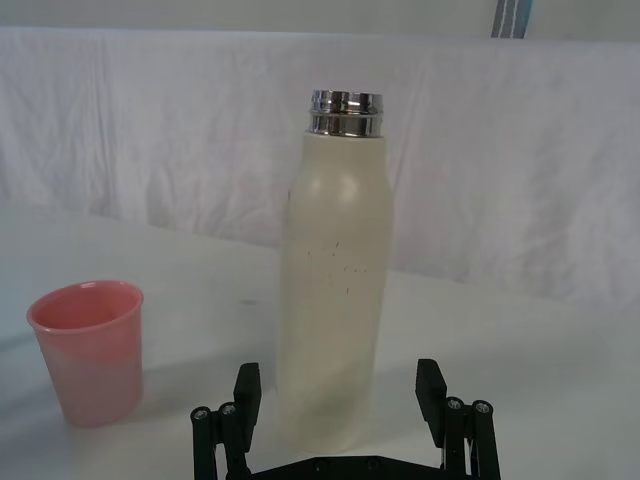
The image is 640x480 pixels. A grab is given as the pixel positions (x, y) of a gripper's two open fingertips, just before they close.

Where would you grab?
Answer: [[15, 358], [162, 323]]

